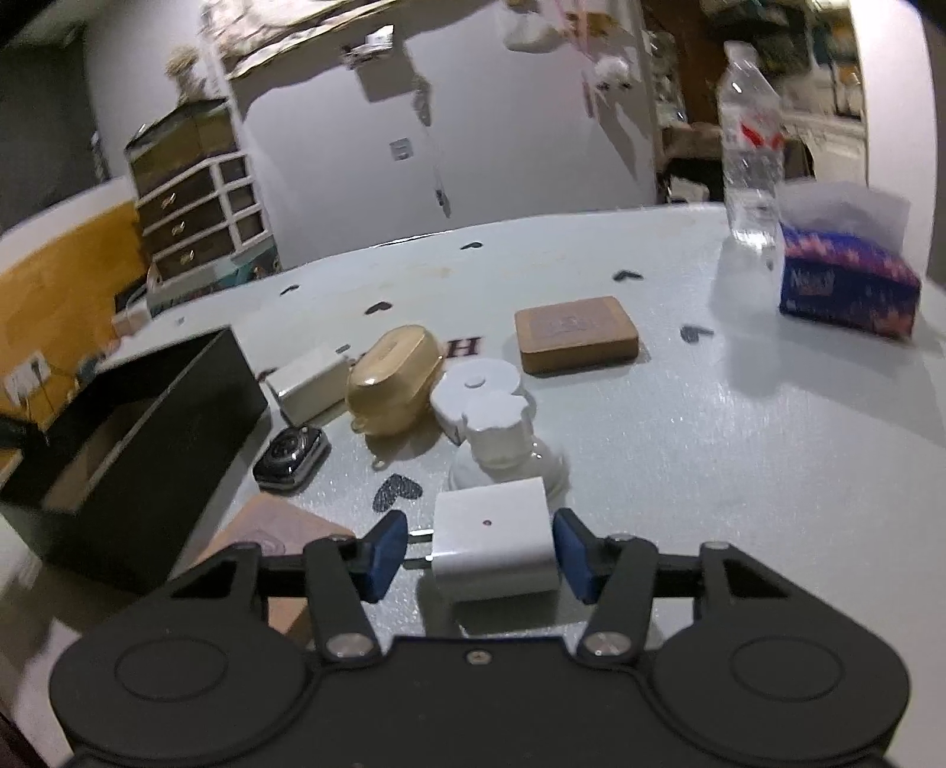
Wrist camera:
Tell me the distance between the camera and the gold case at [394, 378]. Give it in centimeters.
22.7cm

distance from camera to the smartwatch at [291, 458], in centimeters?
22.6cm

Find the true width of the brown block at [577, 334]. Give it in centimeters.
7.4cm

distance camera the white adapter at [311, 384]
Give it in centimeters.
26.5cm

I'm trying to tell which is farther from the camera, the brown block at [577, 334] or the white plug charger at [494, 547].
the brown block

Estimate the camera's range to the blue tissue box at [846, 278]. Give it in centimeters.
21.8cm

